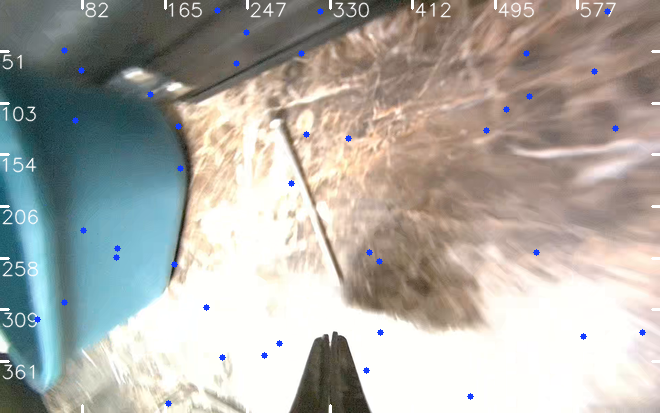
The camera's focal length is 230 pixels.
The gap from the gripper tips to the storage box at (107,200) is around 0.107 m.
